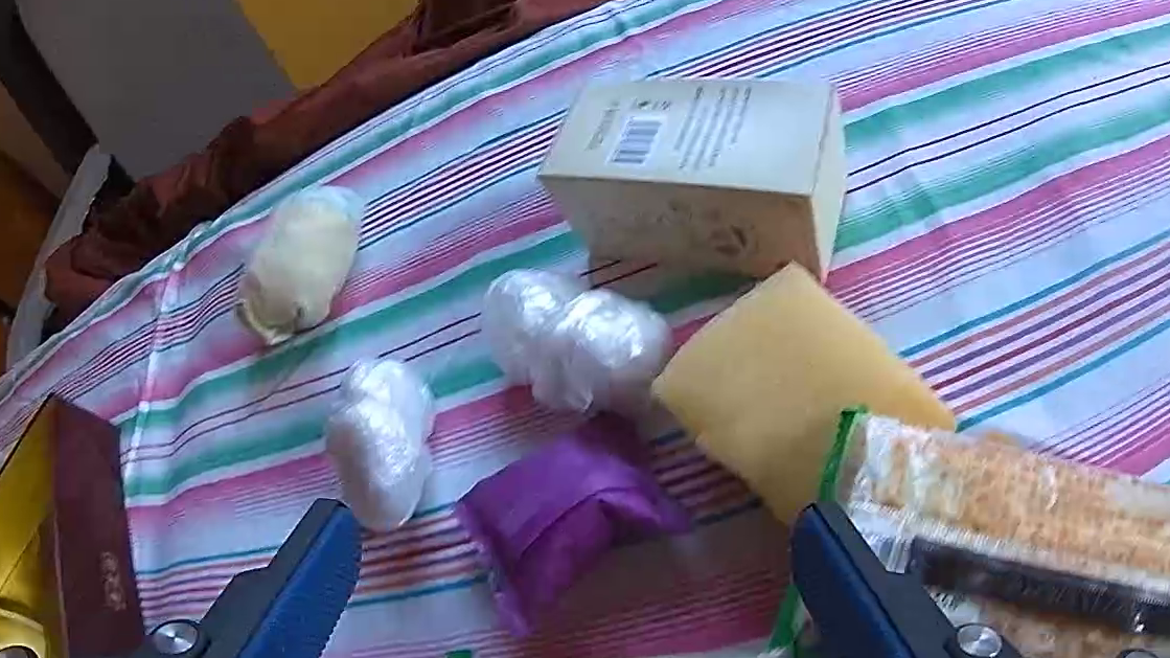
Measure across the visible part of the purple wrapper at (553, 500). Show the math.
Real size ≈ 3.8 cm
Opposite edges: (525, 456), (593, 563)
Size in pixels = √((593 - 525)² + (563 - 456)²) = 127 px
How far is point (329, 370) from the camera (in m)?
0.284
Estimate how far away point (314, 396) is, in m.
0.279
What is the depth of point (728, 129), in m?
0.197
